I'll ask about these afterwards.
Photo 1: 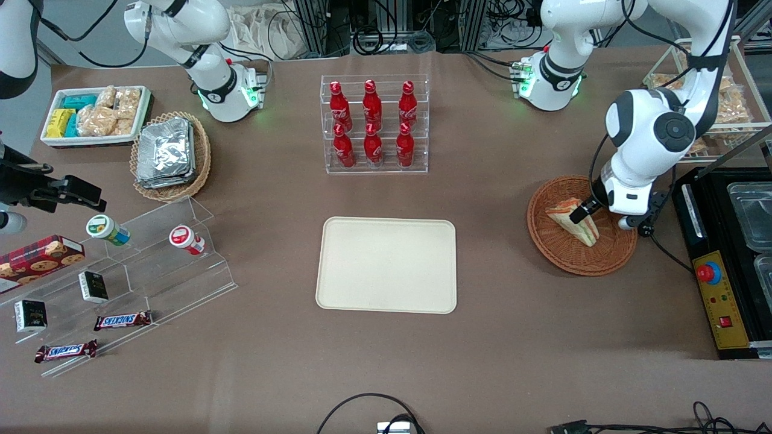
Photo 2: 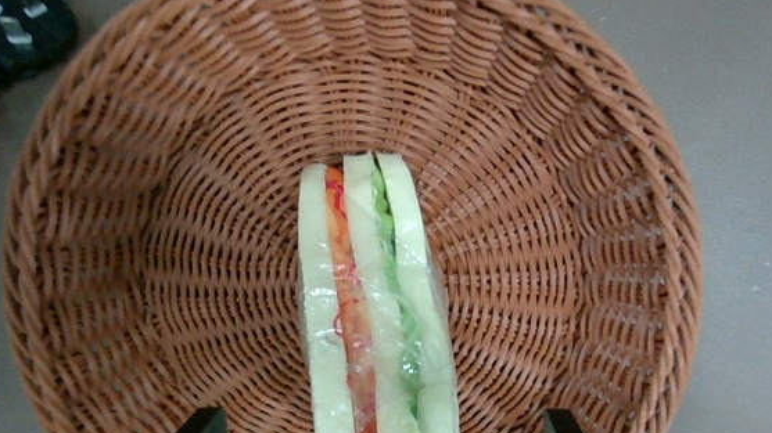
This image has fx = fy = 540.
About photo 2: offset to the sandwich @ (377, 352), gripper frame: 0.6 cm left, 1.3 cm up, 2.5 cm forward
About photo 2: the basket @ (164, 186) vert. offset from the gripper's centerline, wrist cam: 6.5 cm up
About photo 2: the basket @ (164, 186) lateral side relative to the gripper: left
